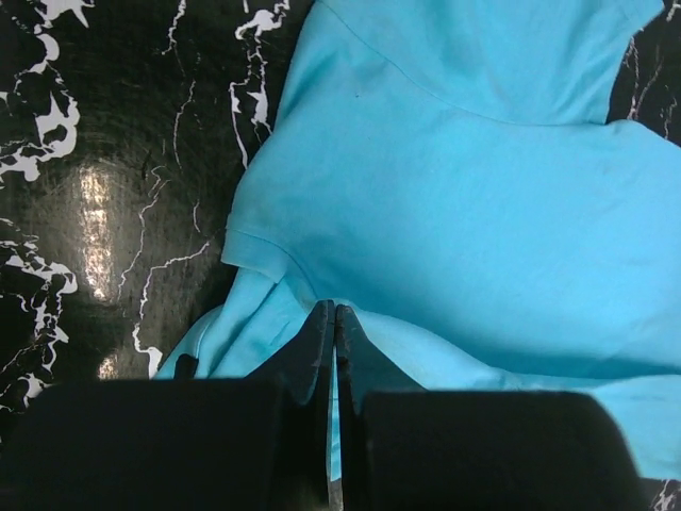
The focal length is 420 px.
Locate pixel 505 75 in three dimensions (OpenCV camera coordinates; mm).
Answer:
(98, -110, 245)

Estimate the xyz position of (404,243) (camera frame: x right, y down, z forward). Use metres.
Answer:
(0.039, -0.010, 0.261)

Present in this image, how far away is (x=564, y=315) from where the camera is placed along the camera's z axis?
0.329 metres

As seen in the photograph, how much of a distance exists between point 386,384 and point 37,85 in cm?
19.8

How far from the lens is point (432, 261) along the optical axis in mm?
272

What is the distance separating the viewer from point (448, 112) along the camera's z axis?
9.51 inches

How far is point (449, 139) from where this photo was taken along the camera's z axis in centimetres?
24.8

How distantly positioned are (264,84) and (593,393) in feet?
1.215

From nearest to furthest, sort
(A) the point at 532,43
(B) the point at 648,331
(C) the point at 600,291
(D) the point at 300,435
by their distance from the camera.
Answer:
(D) the point at 300,435 < (A) the point at 532,43 < (C) the point at 600,291 < (B) the point at 648,331

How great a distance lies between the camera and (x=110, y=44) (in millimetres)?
181

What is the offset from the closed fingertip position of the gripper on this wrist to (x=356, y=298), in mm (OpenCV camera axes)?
(11, 5, 114)

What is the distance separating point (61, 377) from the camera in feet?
0.723

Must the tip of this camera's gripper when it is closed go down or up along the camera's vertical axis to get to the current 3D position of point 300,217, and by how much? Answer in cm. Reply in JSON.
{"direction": "up", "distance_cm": 4.2}

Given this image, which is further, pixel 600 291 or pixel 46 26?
pixel 600 291

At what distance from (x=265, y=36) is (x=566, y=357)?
1.083ft

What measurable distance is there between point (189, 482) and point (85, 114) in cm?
20.6

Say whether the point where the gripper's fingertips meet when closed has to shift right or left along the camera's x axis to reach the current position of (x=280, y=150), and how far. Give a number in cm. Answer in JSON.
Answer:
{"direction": "left", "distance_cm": 2.9}

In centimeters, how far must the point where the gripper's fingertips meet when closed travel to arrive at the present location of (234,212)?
9.0

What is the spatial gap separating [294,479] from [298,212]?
0.180 m

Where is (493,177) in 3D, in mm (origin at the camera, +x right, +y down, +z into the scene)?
(97, -53, 267)

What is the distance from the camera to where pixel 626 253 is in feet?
1.082

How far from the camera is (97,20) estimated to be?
177mm

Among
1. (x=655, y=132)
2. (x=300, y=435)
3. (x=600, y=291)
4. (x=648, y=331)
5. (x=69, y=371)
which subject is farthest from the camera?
(x=648, y=331)

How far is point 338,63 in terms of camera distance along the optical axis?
211 millimetres

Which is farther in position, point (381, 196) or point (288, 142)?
point (381, 196)

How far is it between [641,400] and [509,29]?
37.6 centimetres

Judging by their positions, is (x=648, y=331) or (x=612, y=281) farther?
(x=648, y=331)
